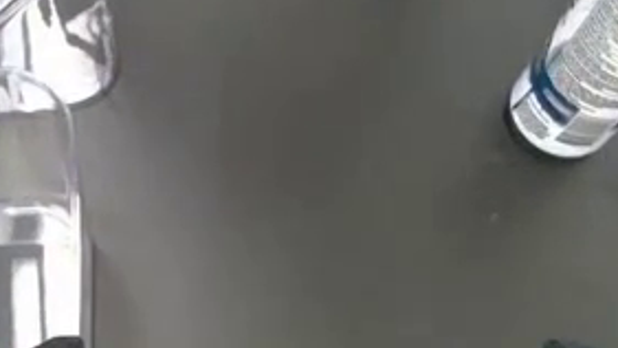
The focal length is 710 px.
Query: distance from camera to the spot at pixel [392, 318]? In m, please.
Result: It's about 0.353 m away.
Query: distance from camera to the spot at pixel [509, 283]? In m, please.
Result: It's about 0.369 m away.
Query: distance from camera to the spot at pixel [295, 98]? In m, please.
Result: It's about 0.400 m away.
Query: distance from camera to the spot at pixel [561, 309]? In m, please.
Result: It's about 0.366 m away.
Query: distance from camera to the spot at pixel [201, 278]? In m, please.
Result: It's about 0.349 m away.
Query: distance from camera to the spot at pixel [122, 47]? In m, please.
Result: It's about 0.400 m away.
